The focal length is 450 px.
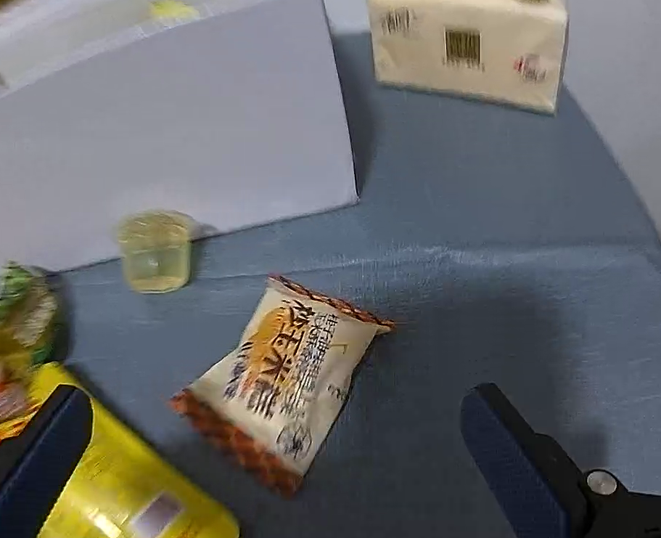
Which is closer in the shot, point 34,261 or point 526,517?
point 526,517

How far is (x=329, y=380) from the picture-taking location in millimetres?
161

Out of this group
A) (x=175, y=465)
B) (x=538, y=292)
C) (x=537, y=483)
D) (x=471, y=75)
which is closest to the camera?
(x=537, y=483)

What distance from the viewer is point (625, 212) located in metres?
0.208

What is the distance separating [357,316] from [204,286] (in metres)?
0.079

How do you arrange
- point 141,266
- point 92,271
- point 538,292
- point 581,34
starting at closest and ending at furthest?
point 538,292 < point 141,266 < point 92,271 < point 581,34

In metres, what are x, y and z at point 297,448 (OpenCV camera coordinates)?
(-0.011, 0.065, 0.153)

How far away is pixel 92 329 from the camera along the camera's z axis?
0.671 feet

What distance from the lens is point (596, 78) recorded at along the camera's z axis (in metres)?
0.402

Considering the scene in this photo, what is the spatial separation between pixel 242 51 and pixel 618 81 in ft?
1.500

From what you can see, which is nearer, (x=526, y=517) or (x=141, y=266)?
(x=526, y=517)

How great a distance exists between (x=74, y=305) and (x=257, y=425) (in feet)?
0.444

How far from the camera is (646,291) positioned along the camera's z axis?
0.583ft

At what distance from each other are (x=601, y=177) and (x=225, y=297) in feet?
0.729

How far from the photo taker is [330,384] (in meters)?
0.161

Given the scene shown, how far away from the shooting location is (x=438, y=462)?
15.0 centimetres

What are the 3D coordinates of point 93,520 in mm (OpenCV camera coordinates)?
(-85, 96, 131)

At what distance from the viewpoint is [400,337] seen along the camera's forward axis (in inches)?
7.23

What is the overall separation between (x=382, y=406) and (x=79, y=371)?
144 millimetres

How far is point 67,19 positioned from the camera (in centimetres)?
27.9

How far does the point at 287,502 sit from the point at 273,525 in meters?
0.010

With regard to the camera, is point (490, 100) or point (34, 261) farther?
point (490, 100)

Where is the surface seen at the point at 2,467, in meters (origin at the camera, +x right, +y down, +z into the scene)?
(-0.062, 0.040, 0.063)
